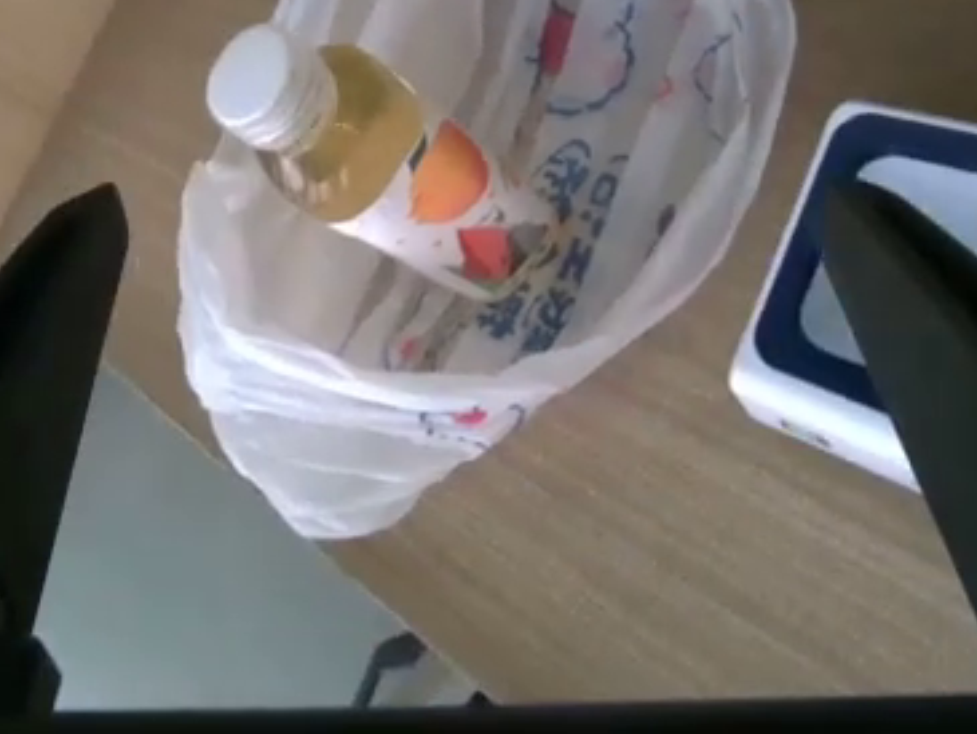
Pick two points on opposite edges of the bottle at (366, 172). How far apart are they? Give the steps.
True size ≈ 5.7 cm
Opposite edges: (326, 222), (424, 102)
Size in pixels = √((424 - 326)² + (222 - 102)²) = 155 px
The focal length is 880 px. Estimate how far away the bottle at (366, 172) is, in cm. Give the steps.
Distance = focal length · true size / size in pixels = 880 · 5.7 / 155 = 32.4 cm
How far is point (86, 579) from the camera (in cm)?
162.3
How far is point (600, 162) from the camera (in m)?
0.412
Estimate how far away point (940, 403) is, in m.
0.090
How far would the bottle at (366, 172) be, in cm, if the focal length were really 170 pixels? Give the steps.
Distance = focal length · true size / size in pixels = 170 · 5.7 / 155 = 6.3 cm
